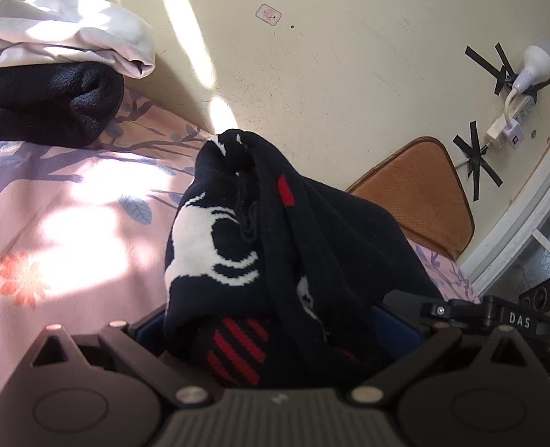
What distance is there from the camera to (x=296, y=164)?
1.570 feet

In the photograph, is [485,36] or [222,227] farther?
[485,36]

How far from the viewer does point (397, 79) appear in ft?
1.366

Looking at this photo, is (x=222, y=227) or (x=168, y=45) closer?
(x=222, y=227)

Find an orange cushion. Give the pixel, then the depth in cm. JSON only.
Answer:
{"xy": [420, 198], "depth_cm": 53.2}

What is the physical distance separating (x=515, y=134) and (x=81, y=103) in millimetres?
677

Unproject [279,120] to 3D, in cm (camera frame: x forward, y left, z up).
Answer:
(43.3, -0.6, 15.7)

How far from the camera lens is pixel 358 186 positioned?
1.676ft

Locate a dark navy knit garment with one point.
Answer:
(272, 250)

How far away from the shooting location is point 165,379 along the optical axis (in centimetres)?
6.3

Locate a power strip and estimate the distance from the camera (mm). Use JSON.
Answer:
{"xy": [511, 119], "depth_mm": 417}

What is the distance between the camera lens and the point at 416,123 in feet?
1.521

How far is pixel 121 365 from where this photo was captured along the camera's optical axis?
0.071 meters

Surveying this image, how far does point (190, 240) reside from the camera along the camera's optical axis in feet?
0.362

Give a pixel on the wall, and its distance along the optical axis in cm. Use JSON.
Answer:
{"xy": [332, 63], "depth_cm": 39.3}

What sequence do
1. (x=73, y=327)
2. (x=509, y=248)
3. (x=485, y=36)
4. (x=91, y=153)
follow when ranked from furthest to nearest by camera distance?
(x=509, y=248) → (x=485, y=36) → (x=91, y=153) → (x=73, y=327)

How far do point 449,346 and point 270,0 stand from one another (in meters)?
0.436

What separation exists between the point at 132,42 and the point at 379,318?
260 millimetres

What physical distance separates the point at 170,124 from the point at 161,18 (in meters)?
0.160

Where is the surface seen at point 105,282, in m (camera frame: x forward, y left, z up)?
(0.135, 0.089, -0.030)

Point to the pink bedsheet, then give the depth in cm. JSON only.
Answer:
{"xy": [53, 242], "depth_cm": 13.0}

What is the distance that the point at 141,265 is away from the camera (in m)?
0.160
